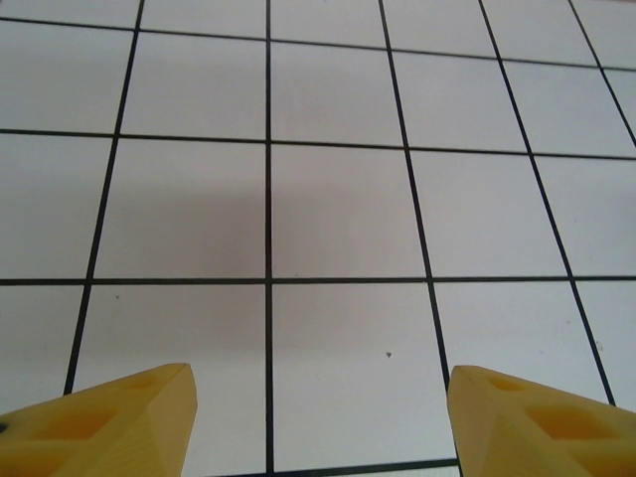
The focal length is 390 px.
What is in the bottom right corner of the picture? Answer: It is one of the gripper's fingers.
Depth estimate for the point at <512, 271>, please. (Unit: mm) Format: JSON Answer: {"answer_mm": 256}
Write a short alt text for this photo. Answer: A wrist camera view of a bare white surface with a black grid, with yellow gripper fingers at the bottom corners.
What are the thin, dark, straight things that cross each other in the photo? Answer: Lines between white tiles
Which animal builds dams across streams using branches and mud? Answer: A beaver
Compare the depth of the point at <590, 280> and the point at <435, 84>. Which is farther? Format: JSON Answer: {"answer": "point at <435, 84>"}
